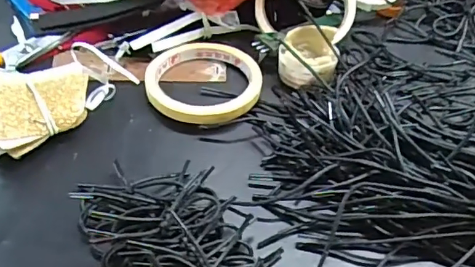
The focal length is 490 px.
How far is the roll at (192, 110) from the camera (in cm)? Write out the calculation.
Endpoints: (144, 81), (263, 81)
Actual size: about 9.8 cm
Size in the image = 263 - 144 = 119 px
Distance from the camera = focal length * actual size / size in the image = 490 * 9.8 / 119 = 40.4 cm
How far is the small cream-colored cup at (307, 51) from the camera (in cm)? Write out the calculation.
Endpoints: (308, 24), (307, 85)
Actual size: about 5.1 cm
Size in the image = sqrt((308 - 307)^2 + (85 - 24)^2) = 61 px
Distance from the camera = focal length * actual size / size in the image = 490 * 5.1 / 61 = 41.0 cm
